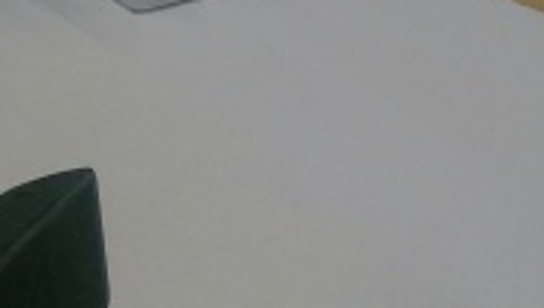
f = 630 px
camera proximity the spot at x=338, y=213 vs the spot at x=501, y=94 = the spot at x=338, y=213
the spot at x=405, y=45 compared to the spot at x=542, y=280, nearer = the spot at x=542, y=280
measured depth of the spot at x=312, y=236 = 25.5 centimeters
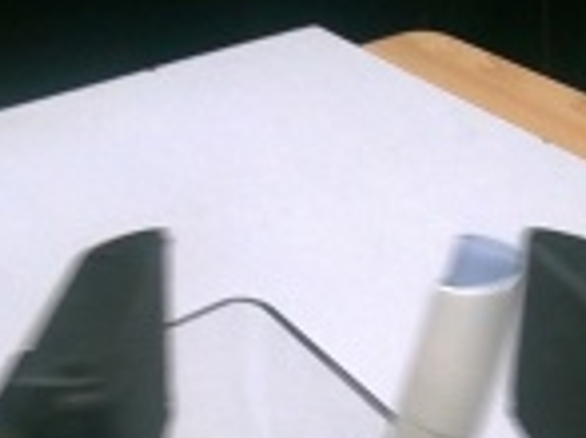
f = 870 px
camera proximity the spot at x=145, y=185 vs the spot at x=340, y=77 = the spot at x=145, y=185
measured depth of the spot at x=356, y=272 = 35.9 centimeters
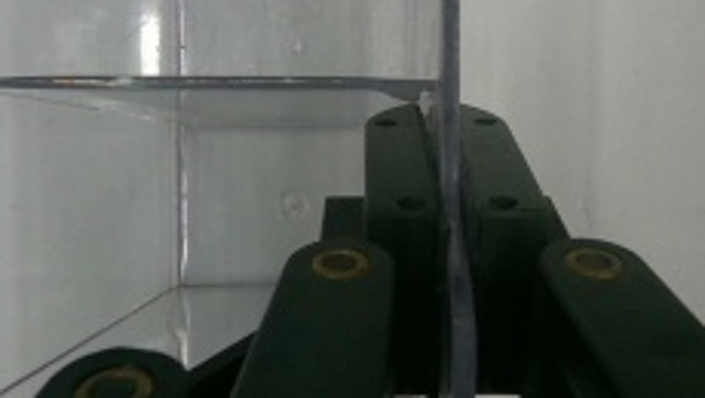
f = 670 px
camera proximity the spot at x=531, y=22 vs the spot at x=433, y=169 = the spot at x=433, y=169
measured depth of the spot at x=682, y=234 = 15.7 centimeters
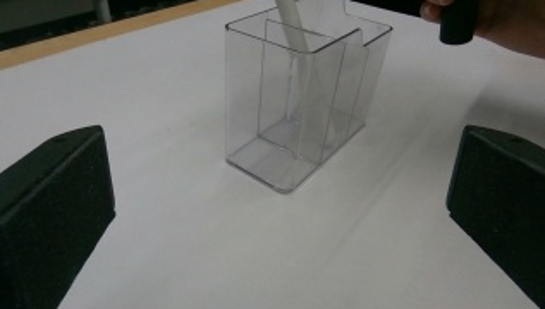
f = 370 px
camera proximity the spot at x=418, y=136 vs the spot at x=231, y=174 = the spot at x=231, y=174
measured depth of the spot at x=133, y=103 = 34.7 centimeters
